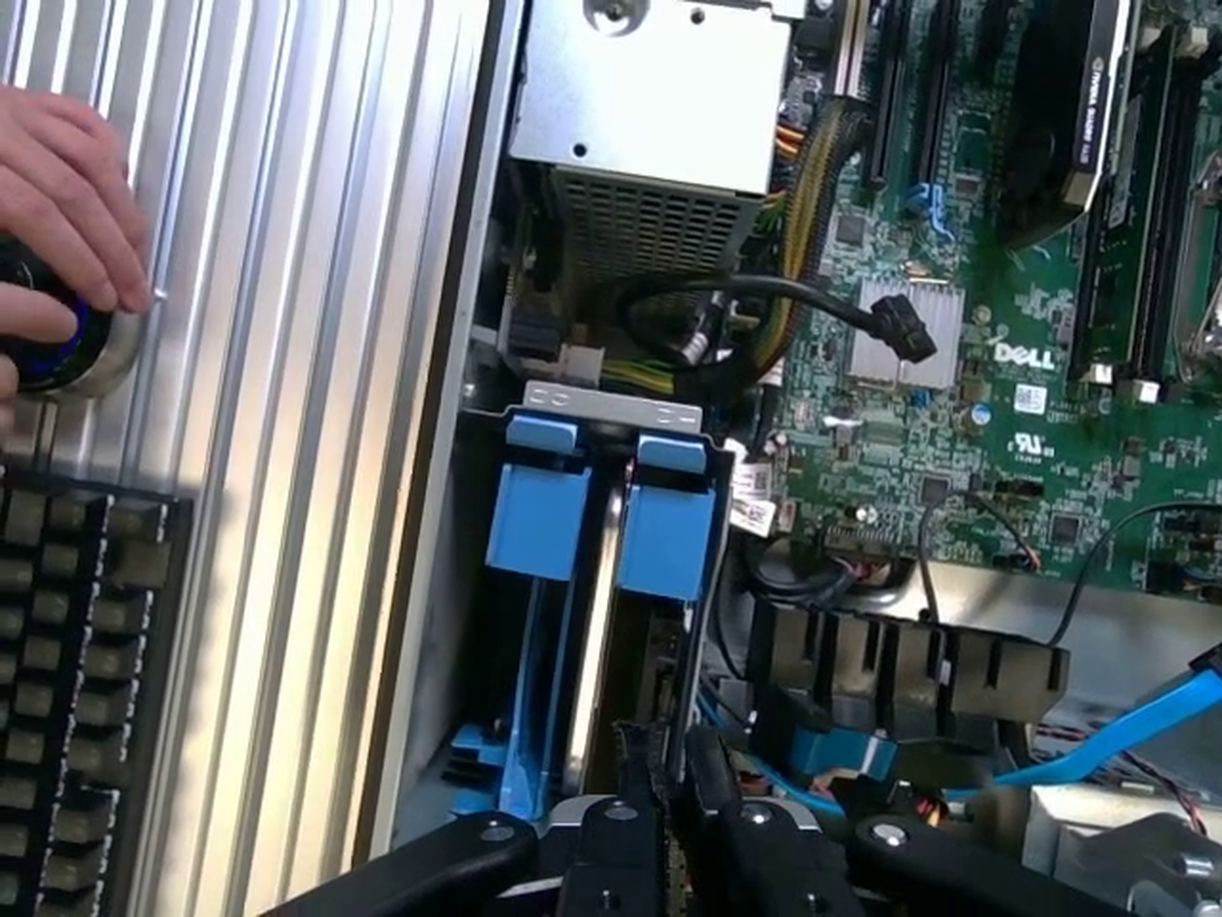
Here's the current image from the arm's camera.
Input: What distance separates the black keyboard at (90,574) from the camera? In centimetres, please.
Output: 31.4 centimetres
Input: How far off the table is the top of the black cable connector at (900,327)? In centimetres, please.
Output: 9.9 centimetres
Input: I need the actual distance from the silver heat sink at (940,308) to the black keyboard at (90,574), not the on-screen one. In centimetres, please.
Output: 37.6 centimetres
